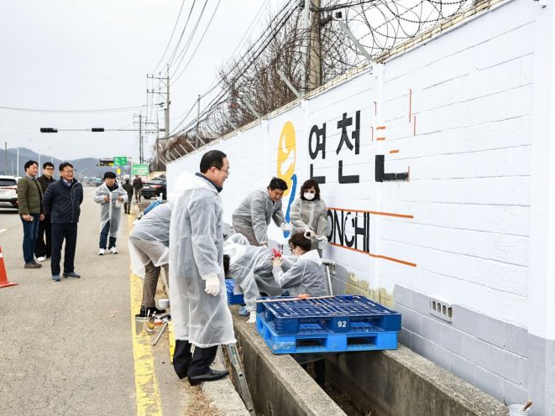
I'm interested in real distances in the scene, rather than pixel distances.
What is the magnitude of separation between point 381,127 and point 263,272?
2.05m

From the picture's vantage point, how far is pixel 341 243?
6801 millimetres

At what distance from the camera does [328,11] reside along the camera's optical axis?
850cm

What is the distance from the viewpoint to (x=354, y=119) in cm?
633

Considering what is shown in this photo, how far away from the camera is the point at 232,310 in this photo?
659 cm

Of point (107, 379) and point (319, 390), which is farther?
point (107, 379)

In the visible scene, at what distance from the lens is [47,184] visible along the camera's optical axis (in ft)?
37.5

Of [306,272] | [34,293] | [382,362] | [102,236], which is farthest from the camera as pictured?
[102,236]

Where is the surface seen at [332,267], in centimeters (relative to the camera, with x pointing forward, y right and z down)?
(710, 71, 76)

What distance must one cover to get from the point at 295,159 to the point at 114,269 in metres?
4.42

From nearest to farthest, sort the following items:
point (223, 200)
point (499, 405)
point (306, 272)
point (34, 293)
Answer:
point (499, 405), point (306, 272), point (34, 293), point (223, 200)

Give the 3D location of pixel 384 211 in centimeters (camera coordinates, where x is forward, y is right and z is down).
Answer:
(553, 107, 4)

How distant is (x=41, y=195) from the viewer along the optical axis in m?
10.9

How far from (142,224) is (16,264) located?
6045 mm

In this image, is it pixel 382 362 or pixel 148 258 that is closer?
pixel 382 362

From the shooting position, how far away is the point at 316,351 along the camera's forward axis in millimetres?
4553

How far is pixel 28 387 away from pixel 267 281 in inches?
103

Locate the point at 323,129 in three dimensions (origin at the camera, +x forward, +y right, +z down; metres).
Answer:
(7.41, 0.62, -1.05)

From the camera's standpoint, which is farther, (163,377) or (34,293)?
(34,293)

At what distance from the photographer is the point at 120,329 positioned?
6.51 meters

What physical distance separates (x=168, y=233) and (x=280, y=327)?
7.35 ft

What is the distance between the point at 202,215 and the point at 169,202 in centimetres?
192

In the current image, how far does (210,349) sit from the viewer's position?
4.61m
